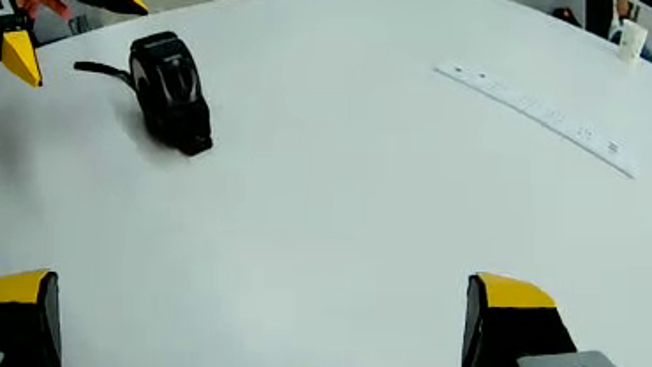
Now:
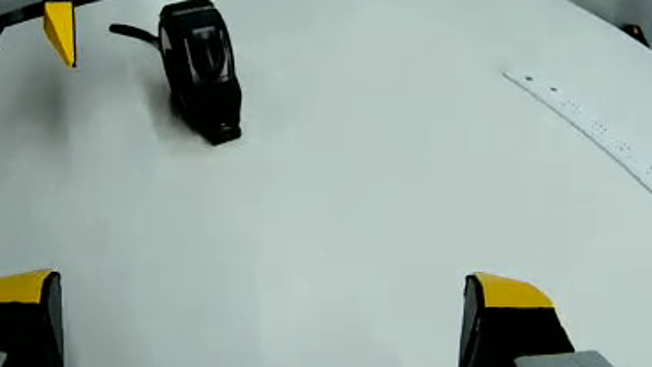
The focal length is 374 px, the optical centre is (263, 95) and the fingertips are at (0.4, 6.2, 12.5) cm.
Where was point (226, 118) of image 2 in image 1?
[199, 131]
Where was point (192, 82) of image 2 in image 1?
[167, 103]
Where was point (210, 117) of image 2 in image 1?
[185, 132]
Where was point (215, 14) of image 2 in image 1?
[180, 44]
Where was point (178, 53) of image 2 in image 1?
[152, 80]
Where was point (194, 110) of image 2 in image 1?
[170, 127]
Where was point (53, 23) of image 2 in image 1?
[16, 50]
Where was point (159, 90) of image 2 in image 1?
[133, 116]
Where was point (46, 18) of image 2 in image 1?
[6, 51]
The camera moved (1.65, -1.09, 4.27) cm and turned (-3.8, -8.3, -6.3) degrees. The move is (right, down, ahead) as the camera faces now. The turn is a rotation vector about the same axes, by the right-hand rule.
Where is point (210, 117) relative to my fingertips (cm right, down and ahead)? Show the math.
Same point in image 1: (185, 132)
Lens distortion: small
Corrected for the turn = (185, 132) rotated by (3.8, 8.3, 6.3) degrees = (238, 101)
Parallax in x = 238 - 210 = 28 px
Pixels from centre = 238 - 263 = -25 px
Depth = (focal length · move right - pixels from centre · move ahead) / parallax = (374 · 1.65 - (-25) · 4.27) / 28 = (617.1 - (-106.75)) / 28 = 723.85 / 28 = 25.9 cm
Right of the camera = (x - centre x) · depth / focal length = (210 - 263) · 25.9 / 374 = -3.7 cm
Down from the camera = (y - centre y) · depth / focal length = (117 - 95) · 25.9 / 374 = 1.5 cm
Offset = (right, down, depth) - fingertips = (-3.7, 1.5, 25.9) - (0.4, 6.2, 12.5) = (-4.1, -4.7, 13.4) cm
If I closed now, would that point be between the fingertips? no
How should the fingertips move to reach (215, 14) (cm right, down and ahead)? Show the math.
Same point in image 1: (180, 44)
Lens distortion: small
Corrected for the turn = (180, 44) rotated by (3.8, 8.3, 6.3) degrees = (242, 14)
Parallax in x = 242 - 215 = 27 px
Pixels from centre = 242 - 263 = -21 px
Depth = (focal length · move right - pixels from centre · move ahead) / parallax = (374 · 1.65 - (-21) · 4.27) / 27 = (617.1 - (-89.67)) / 27 = 706.77 / 27 = 26.2 cm
Right of the camera = (x - centre x) · depth / focal length = (215 - 263) · 26.2 / 374 = -3.4 cm
Down from the camera = (y - centre y) · depth / focal length = (14 - 95) · 26.2 / 374 = -5.7 cm
Offset = (right, down, depth) - fingertips = (-3.4, -5.7, 26.2) - (0.4, 6.2, 12.5) = (-3.8, -11.9, 13.7) cm
If I closed now, would that point be between the fingertips? no
